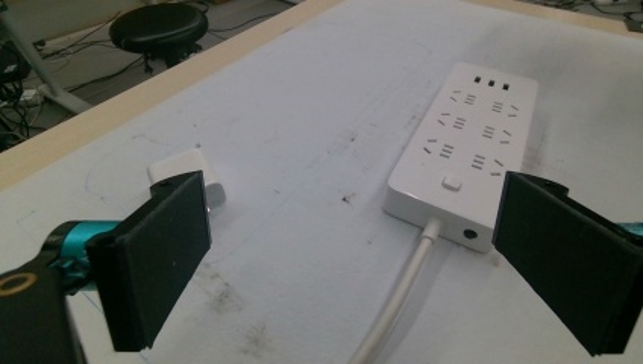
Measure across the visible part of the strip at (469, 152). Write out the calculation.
Physical span ≈ 8.4 cm
Edges: (416, 133), (519, 171)
Span in pixels = √((519 − 416)² + (171 − 133)²) = 110 px
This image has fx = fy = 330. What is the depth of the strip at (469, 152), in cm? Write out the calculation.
Depth = focal length × physical span ÷ span in pixels = 330 × 8.4 ÷ 110 = 25.2 cm
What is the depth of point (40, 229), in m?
0.253
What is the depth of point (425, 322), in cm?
20.4
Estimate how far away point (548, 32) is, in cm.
48.1
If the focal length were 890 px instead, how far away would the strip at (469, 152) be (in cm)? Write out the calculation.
Depth = focal length × physical span ÷ span in pixels = 890 × 8.4 ÷ 110 = 68.0 cm
